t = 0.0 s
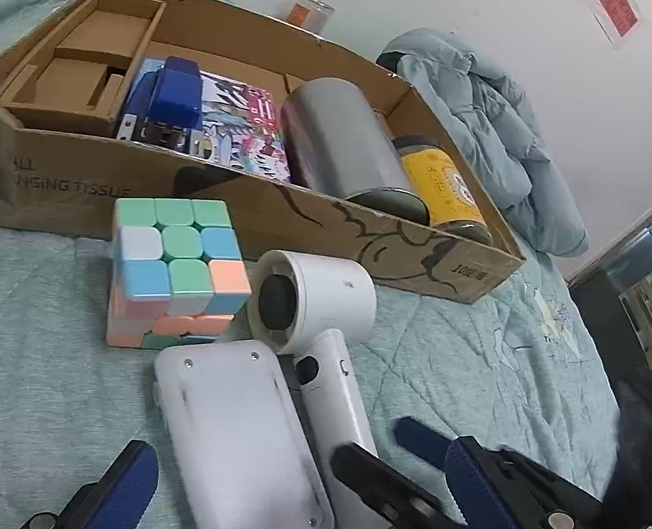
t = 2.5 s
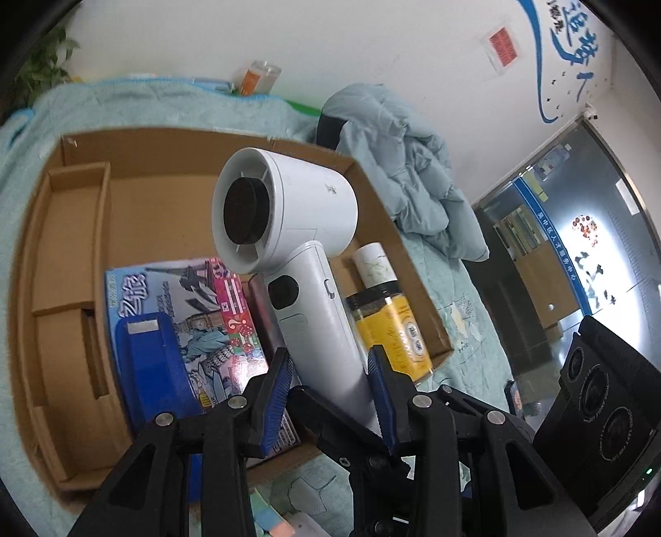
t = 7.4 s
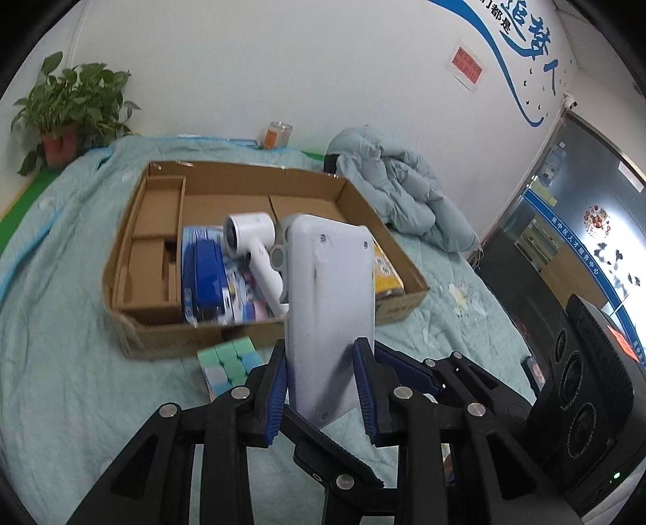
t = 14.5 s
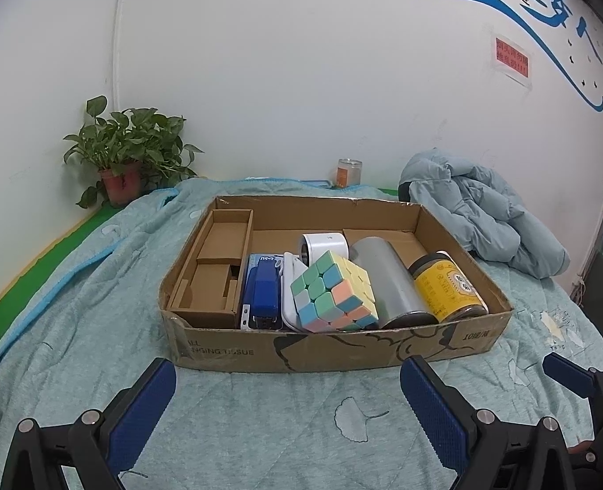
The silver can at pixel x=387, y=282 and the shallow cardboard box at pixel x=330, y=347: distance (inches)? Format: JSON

{"result_in": 4.1}

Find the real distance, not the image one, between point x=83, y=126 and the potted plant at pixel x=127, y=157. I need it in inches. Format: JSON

{"result_in": 10.3}

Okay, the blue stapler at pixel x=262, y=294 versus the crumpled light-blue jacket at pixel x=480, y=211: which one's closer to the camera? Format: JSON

{"result": "blue stapler"}

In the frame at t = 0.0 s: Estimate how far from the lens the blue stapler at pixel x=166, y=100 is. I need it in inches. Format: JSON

{"result_in": 6.6}

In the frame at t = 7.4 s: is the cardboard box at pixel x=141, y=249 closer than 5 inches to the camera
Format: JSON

{"result": false}

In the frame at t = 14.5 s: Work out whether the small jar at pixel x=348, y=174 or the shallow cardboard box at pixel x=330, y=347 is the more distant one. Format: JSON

{"result": "small jar"}

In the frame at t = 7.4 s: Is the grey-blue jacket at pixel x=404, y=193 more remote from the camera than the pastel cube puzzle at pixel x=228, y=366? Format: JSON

{"result": true}

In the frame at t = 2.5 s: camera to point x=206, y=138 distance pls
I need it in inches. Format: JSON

{"result_in": 9.7}

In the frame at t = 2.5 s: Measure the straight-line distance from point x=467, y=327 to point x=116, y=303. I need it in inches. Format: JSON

{"result_in": 24.8}

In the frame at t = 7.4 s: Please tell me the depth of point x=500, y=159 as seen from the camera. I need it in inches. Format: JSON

{"result_in": 55.1}

